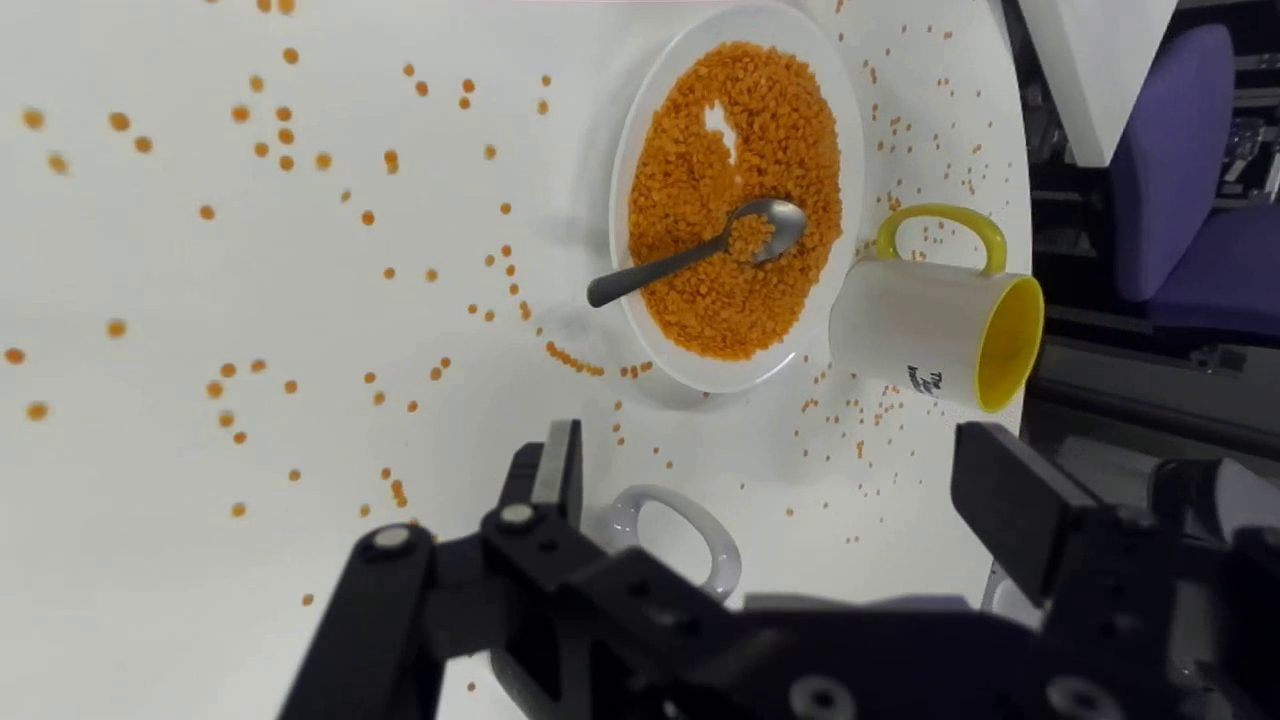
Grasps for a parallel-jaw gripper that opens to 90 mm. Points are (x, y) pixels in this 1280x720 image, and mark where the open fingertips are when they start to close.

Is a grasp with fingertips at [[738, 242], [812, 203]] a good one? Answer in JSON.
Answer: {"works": true}

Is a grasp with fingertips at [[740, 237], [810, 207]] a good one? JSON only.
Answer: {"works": true}

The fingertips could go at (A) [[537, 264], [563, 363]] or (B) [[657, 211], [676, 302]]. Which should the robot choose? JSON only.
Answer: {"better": "B", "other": "misses"}

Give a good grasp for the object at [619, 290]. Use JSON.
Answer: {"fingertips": [[649, 230], [657, 294]]}

